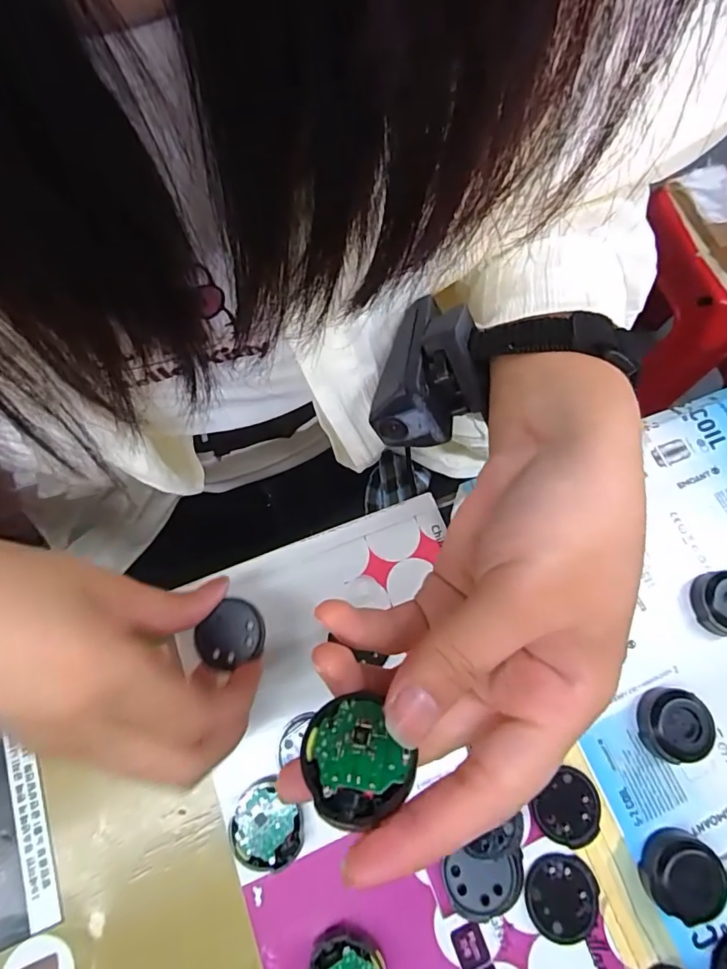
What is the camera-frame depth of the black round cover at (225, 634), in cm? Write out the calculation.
Opposite edges: (229, 596), (229, 672)
Actual size across the view ≈ 3.1 cm
Size in the image = 672 - 596 = 76 px
Focal length ≈ 500 px
Distance from the camera = focal length × actual size / size in the image = 500 × 3.1 / 76 = 20.4 cm
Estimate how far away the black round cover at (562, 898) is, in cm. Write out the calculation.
Opposite edges: (561, 853), (561, 945)
Actual size across the view ≈ 3.8 cm
Size in the image = 945 - 853 = 92 px
Distance from the camera = focal length × actual size / size in the image = 500 × 3.8 / 92 = 20.7 cm
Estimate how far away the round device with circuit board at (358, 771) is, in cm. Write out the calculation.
Opposite edges: (358, 692), (358, 832)
Actual size across the view ≈ 3.6 cm
Size in the image = 832 - 692 = 140 px
Distance from the camera = focal length × actual size / size in the image = 500 × 3.6 / 140 = 12.9 cm
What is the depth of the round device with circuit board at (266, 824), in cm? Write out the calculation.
Opposite edges: (265, 777), (265, 872)
Actual size across the view ≈ 4.0 cm
Size in the image = 872 - 777 = 95 px
Distance from the camera = focal length × actual size / size in the image = 500 × 4.0 / 95 = 21.1 cm
